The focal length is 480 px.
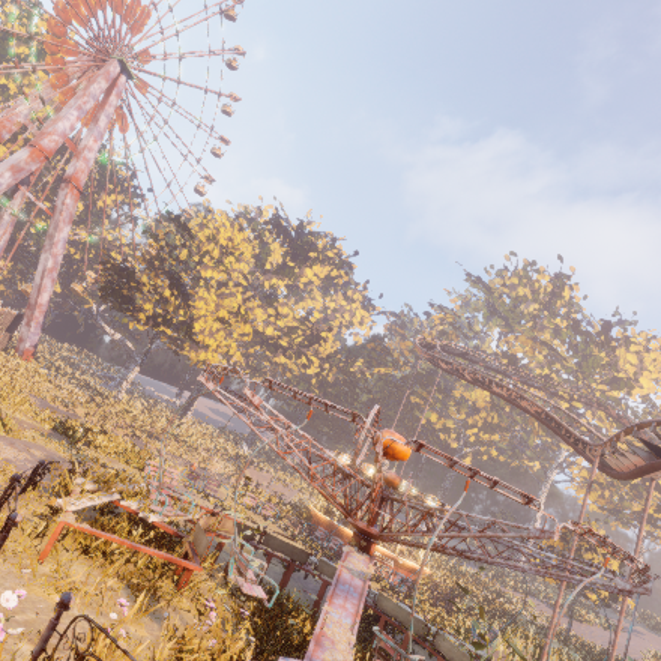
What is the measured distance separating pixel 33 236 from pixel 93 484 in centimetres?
6503

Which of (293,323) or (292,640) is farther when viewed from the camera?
(293,323)

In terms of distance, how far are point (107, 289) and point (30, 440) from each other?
71.2 ft

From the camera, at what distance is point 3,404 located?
1812 cm

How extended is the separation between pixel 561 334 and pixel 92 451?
2273 inches

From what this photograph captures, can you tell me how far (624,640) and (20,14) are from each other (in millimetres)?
91199

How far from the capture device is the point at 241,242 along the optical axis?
140 feet

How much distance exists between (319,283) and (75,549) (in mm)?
56047

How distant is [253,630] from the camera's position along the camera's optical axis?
9085 mm

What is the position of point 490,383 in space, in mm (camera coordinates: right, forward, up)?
(10590, 33725, -3433)

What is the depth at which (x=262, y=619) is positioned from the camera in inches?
374

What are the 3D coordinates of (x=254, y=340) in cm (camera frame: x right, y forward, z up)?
(-1057, 6520, -112)

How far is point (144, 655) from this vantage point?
243 inches

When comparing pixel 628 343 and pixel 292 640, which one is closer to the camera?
pixel 292 640

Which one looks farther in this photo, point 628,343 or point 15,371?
point 628,343

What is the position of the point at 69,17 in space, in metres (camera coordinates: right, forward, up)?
(-21.98, 37.14, 26.46)

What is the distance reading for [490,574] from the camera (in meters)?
50.4

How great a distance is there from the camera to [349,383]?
78.2 m

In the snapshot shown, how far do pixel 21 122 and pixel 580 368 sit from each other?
6373cm

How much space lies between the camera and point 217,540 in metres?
16.0

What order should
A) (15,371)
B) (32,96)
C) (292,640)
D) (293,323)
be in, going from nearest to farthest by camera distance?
1. (292,640)
2. (15,371)
3. (32,96)
4. (293,323)

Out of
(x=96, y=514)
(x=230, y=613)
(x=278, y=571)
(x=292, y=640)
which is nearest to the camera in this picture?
(x=292, y=640)

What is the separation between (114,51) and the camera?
40.2m
